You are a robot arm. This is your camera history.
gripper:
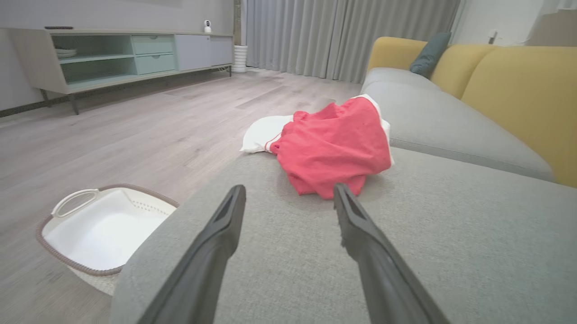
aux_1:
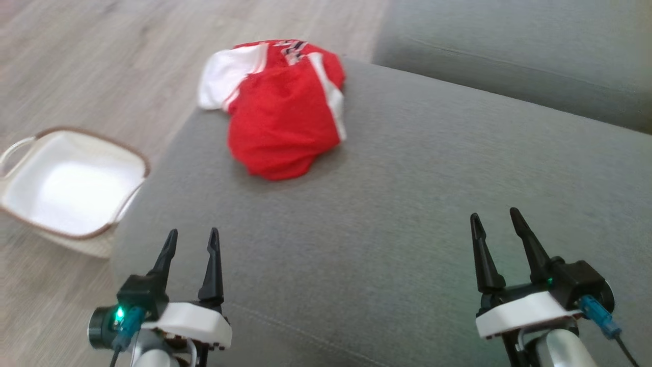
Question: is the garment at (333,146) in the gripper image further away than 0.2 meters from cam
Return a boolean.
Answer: True

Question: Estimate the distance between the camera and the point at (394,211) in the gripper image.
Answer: 0.29 meters.

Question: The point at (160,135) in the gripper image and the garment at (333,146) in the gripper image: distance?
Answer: 1.30 meters.

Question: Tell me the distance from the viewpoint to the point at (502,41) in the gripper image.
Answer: 1.61 meters.

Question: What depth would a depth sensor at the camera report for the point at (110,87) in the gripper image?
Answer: 2.03 meters.

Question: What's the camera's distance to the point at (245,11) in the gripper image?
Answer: 3.46 meters.

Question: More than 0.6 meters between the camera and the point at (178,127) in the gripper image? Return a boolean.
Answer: True

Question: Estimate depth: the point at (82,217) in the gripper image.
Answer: 0.56 meters.

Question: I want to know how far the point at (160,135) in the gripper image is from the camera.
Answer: 1.29 meters.

